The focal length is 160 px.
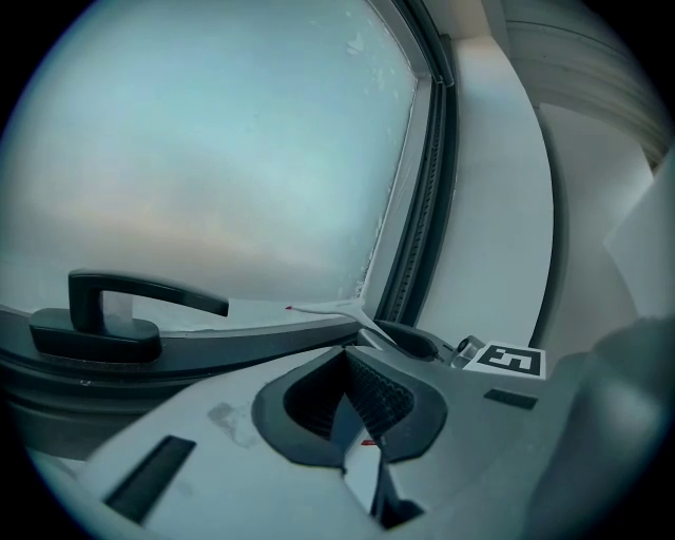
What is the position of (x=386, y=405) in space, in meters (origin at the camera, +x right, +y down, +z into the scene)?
(0.023, 0.069, 0.065)

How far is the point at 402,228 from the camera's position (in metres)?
0.307

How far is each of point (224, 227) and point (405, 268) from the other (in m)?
0.294

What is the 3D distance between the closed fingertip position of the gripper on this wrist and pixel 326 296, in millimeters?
157

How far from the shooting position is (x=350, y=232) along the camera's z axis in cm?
26.4

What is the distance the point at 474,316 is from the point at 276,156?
1.367 ft

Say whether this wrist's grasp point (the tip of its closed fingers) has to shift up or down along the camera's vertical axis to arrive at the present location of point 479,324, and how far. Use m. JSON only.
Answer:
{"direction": "down", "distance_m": 0.055}

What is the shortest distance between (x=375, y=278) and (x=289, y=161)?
0.853 ft

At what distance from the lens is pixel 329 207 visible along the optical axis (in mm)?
214

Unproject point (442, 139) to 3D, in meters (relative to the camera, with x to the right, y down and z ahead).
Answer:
(0.244, -0.314, 0.280)

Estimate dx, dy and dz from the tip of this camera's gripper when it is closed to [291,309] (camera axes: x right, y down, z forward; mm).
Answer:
(-75, 0, 102)

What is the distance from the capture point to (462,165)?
301mm

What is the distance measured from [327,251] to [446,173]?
333 mm

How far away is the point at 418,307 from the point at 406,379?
11.72 inches

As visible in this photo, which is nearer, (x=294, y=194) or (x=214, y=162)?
(x=214, y=162)

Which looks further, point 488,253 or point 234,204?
point 488,253

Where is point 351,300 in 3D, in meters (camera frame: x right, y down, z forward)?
(0.023, 0.060, 0.322)

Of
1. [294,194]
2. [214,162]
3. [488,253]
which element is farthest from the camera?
[488,253]

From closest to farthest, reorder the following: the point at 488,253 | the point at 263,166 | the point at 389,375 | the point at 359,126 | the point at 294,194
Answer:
the point at 389,375 → the point at 263,166 → the point at 294,194 → the point at 359,126 → the point at 488,253

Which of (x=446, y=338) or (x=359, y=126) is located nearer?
(x=359, y=126)

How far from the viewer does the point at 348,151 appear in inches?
8.14

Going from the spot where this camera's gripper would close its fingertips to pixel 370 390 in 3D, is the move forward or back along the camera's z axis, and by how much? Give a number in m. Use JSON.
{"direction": "back", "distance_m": 0.033}

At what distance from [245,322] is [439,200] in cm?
41.0

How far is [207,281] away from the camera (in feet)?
0.413

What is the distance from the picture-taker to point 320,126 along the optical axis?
16.0 centimetres

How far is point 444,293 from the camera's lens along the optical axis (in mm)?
309

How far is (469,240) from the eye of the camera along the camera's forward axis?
0.286 meters
